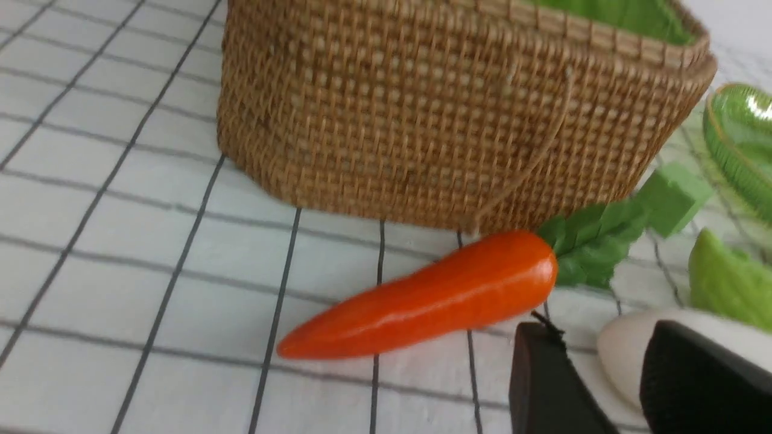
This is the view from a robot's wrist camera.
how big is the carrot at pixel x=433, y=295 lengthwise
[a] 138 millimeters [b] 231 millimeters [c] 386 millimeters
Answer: a
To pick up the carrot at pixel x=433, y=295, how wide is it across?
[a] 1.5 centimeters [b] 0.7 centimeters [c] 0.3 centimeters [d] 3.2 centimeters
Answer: d
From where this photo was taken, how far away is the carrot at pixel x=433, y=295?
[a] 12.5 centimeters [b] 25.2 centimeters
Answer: b
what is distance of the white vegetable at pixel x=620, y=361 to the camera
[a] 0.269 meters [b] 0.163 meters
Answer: a
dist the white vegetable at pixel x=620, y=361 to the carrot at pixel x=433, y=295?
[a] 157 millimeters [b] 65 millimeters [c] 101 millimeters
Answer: c
